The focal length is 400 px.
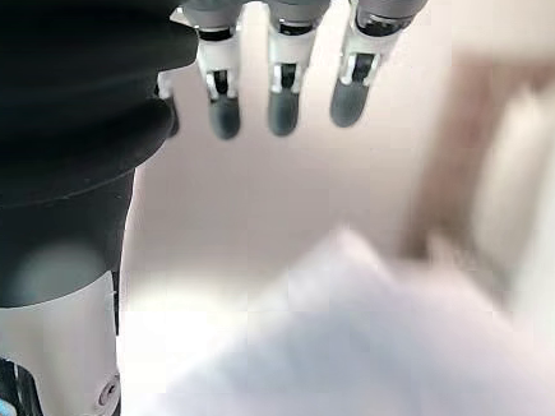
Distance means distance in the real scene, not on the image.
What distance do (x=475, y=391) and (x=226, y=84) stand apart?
188 millimetres

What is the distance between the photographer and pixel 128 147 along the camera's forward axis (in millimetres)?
72

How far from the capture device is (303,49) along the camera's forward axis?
174 millimetres

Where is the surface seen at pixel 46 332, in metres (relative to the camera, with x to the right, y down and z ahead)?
(-0.052, 0.028, 0.085)

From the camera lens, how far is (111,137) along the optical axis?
6.9cm

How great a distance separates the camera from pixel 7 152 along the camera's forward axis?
5.9 centimetres

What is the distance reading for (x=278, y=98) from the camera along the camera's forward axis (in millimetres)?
199

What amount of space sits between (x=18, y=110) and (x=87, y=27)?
1.6 centimetres

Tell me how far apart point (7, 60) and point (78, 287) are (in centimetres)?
5.0

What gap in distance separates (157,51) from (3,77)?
0.025 metres

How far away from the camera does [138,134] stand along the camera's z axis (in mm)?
74

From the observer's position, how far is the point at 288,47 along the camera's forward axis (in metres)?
0.172

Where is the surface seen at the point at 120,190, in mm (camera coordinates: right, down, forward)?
(-33, -4, 81)

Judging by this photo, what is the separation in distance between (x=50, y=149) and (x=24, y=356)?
2.15 inches

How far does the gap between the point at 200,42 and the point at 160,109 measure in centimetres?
9.2

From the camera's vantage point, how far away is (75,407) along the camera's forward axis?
10.0 centimetres

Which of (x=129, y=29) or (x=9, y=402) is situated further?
(x=9, y=402)

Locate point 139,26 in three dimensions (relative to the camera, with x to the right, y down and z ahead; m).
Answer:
(-0.022, -0.029, 0.064)

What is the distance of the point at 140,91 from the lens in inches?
2.88

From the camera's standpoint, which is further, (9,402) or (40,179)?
(9,402)
